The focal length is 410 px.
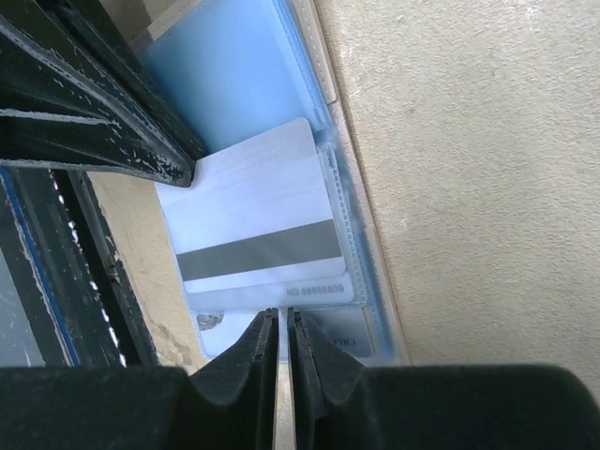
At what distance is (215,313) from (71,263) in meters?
0.141

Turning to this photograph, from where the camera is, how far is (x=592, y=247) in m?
0.107

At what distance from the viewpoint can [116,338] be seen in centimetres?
25.4

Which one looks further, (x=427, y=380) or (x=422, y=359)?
(x=422, y=359)

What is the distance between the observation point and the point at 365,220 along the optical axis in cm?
14.0

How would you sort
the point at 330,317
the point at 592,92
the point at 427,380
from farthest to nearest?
the point at 330,317 > the point at 592,92 > the point at 427,380

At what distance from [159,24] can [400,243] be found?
0.440 feet

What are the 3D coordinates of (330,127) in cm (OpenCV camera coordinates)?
(1.0, -3.2, 13.4)

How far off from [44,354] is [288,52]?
307mm

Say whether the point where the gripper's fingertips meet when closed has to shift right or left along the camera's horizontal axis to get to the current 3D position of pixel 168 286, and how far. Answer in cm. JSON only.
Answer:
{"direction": "left", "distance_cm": 6.5}

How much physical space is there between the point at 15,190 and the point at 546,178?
1.044ft

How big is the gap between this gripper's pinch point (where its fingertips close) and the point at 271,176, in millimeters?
46

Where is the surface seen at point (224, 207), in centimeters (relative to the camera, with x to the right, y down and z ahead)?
(-3.0, -0.7, 16.4)

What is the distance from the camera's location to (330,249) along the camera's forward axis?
141 mm

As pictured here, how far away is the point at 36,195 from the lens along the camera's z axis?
268 millimetres

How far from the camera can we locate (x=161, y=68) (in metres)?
0.172

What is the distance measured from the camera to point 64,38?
0.409ft

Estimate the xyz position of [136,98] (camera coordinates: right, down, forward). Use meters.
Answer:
(-0.060, -0.046, 0.146)

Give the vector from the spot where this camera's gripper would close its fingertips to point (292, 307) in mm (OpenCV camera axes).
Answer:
(2, 3, 5)

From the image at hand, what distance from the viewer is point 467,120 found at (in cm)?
11.7

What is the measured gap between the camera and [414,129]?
0.125m

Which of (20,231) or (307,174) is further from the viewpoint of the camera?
(20,231)

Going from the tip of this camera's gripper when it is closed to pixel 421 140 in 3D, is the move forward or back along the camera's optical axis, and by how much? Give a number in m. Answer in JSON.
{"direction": "back", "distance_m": 0.023}

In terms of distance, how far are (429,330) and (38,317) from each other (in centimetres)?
29.4

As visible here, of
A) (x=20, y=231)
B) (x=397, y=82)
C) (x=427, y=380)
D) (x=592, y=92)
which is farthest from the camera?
(x=20, y=231)

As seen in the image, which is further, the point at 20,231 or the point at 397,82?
the point at 20,231

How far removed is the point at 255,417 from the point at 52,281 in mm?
254
